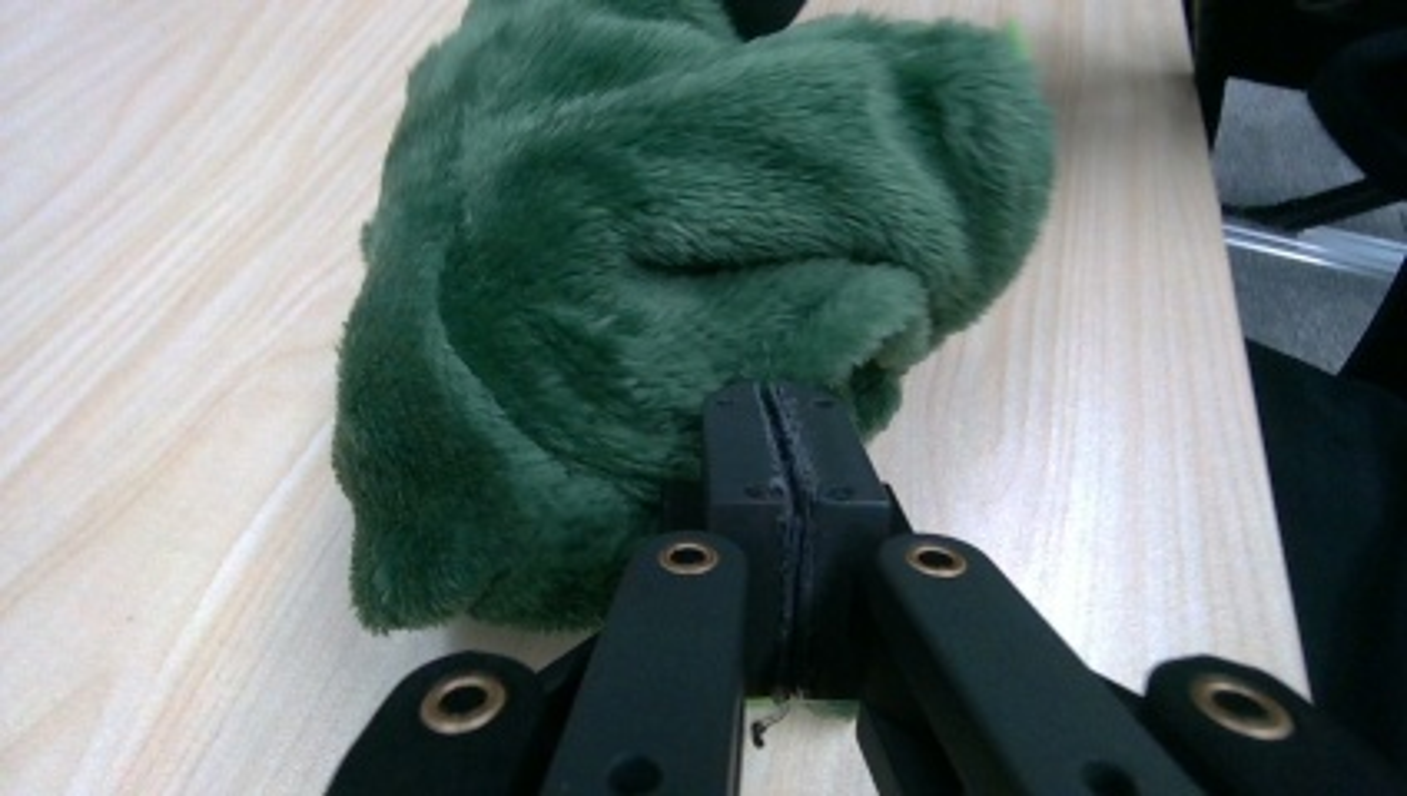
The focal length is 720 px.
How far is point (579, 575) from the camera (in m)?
0.100
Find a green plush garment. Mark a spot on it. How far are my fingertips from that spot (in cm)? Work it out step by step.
Where the fingertips would meet: at (765, 446), depth ≈ 11.4 cm
Green plush garment: at (695, 210), depth ≈ 11.6 cm
Forward = object depth - fingertip depth = 11.6 - 11.4 = 0.2 cm
Right of the fingertips ≈ -1.1 cm
Down from the fingertips ≈ -3.8 cm
Distance = √(forward² + right² + down²) = √(0.2² + (-1.1)² + (-3.8)²) = 4.0 cm
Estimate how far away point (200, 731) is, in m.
0.138
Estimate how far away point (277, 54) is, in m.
0.270
